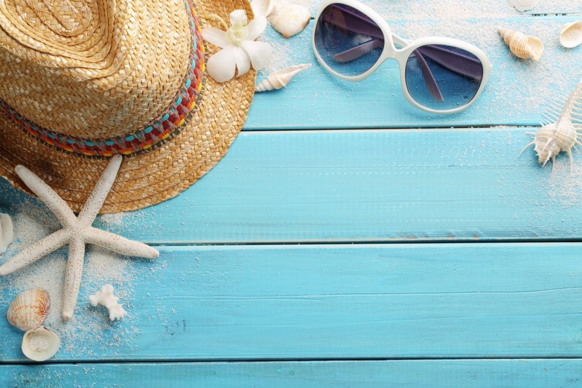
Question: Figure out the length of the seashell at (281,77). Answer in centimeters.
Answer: ~5 centimeters

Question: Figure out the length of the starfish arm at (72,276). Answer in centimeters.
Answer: ~6 centimeters

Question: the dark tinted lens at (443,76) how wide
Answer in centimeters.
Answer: ~6 centimeters

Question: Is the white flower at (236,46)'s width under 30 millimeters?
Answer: no

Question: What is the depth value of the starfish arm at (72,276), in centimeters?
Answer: ~62 centimeters

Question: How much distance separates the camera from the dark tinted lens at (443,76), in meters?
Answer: ~0.61 meters

